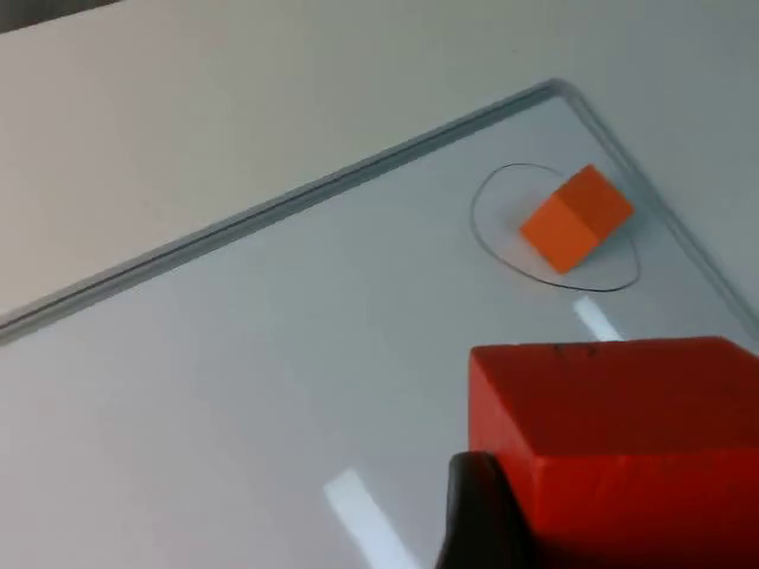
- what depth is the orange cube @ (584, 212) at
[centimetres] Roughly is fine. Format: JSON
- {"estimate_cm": 52}
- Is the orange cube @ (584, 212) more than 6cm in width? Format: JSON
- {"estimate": false}
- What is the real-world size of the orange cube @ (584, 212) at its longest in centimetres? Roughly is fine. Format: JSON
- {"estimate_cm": 7}
